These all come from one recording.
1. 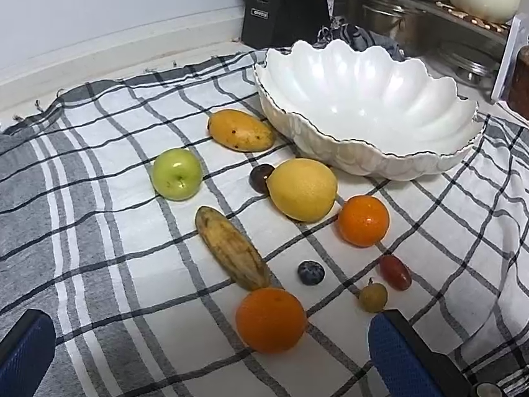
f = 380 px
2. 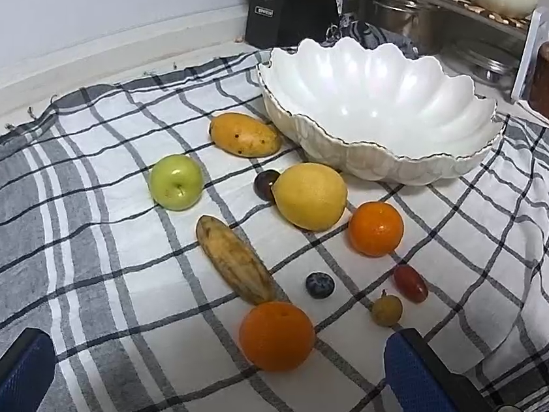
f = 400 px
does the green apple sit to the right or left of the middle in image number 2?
left

